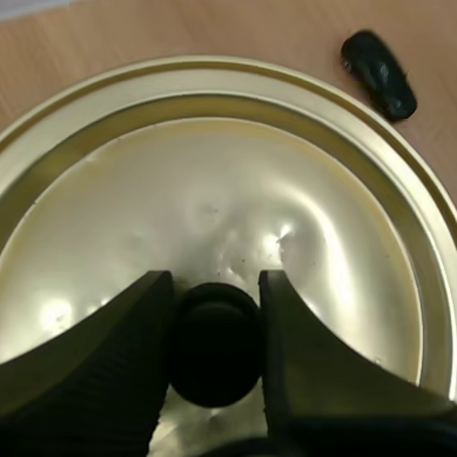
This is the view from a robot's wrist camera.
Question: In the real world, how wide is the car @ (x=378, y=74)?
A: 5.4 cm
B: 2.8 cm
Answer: B

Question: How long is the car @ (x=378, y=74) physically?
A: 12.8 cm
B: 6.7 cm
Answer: B

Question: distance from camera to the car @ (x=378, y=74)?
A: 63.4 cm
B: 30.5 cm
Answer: B

